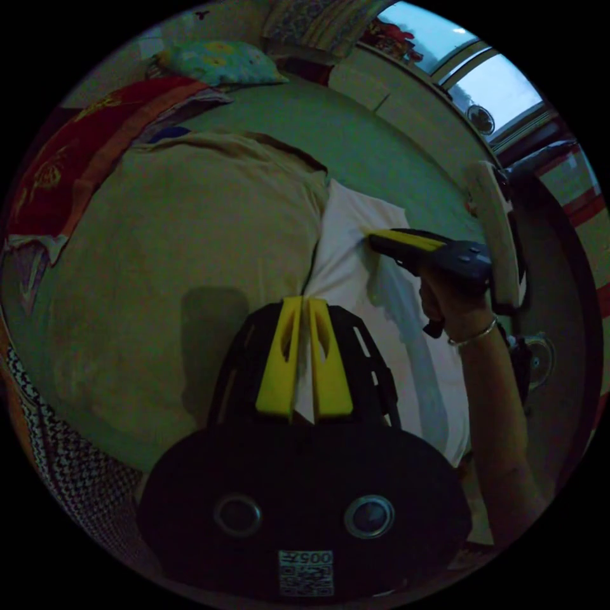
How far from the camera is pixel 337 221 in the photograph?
0.297 m

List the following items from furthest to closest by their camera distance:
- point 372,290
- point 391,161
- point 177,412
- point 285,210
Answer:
point 391,161, point 372,290, point 285,210, point 177,412

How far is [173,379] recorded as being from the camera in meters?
0.148

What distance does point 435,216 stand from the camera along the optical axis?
517 mm

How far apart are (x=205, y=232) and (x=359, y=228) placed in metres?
0.269

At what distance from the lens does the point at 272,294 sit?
0.656ft

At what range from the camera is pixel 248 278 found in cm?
18.7

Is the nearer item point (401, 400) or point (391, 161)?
point (401, 400)

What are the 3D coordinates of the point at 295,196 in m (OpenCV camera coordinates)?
(-0.018, -0.163, 0.223)

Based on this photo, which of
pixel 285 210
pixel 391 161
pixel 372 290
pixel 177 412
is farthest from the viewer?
pixel 391 161

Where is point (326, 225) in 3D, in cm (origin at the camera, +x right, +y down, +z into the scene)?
(3.2, -14.4, 28.2)

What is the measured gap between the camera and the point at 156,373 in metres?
0.140

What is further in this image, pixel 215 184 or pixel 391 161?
pixel 391 161

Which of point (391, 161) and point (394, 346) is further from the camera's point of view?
point (391, 161)

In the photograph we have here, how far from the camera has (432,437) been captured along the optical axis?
0.295 meters

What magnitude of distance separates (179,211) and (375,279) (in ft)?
1.033

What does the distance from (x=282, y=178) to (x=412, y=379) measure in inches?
16.08

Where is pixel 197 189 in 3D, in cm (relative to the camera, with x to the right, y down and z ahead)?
(-13.5, -14.9, 16.3)

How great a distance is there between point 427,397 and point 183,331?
0.445m

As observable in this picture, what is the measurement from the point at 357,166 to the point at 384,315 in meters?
0.415

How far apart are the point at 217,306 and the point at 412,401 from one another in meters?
0.373

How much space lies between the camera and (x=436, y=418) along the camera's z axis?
1.015 ft

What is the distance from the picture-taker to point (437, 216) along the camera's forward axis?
0.527 metres
